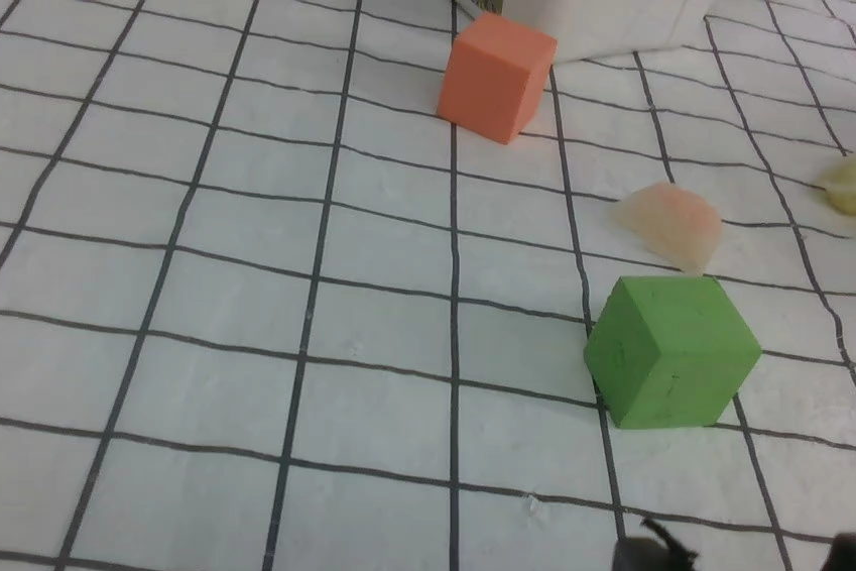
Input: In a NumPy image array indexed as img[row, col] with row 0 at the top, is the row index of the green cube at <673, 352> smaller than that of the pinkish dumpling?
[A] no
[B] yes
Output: [A]
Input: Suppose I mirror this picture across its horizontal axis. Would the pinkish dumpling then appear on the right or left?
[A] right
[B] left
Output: [A]
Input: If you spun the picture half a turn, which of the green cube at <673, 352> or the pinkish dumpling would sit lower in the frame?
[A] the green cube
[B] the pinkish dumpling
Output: [B]
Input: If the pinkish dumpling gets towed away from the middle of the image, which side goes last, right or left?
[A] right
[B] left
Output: [B]
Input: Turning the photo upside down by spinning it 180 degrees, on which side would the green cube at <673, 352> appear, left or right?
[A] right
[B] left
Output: [B]
